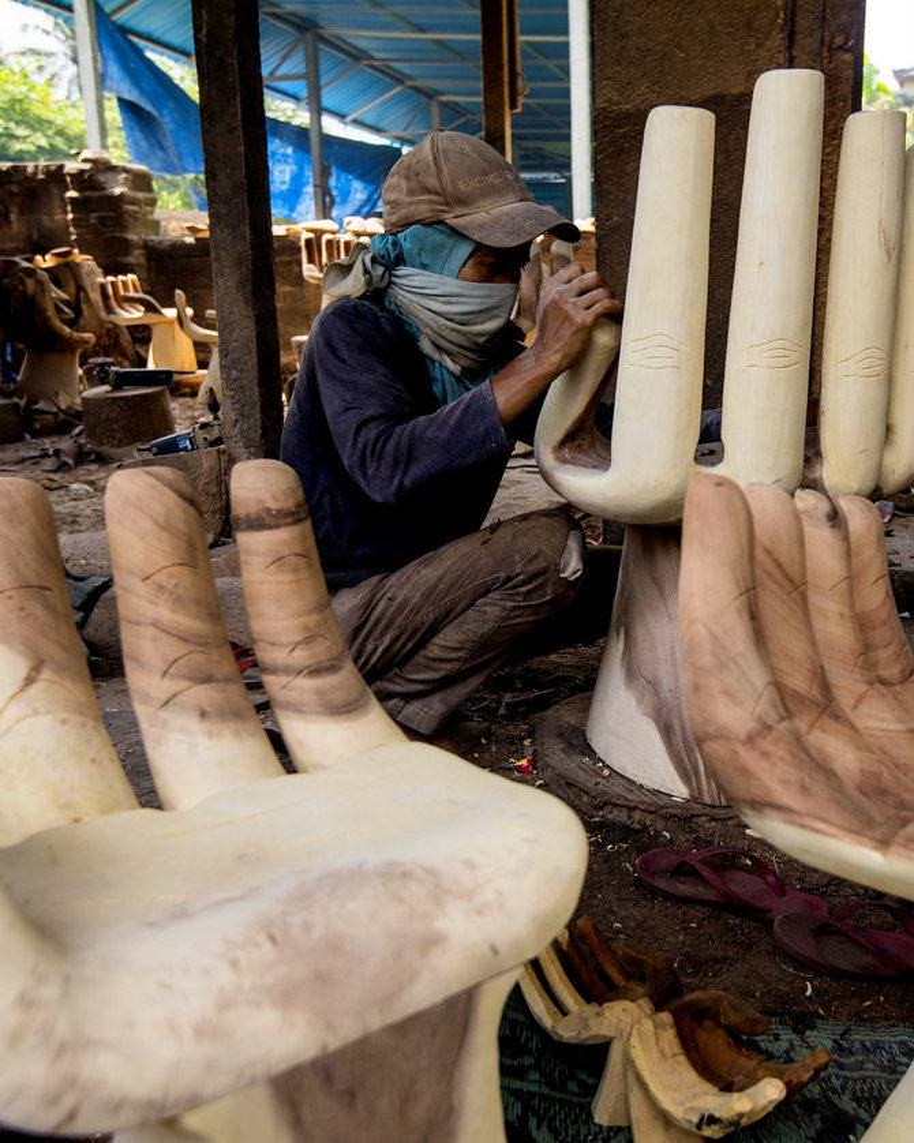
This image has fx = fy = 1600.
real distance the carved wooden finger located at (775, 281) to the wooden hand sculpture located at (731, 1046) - 81 centimetres
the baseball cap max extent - 26 centimetres
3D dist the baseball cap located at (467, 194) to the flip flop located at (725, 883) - 94 centimetres
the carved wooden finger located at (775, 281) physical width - 9 centimetres
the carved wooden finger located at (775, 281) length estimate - 45 centimetres
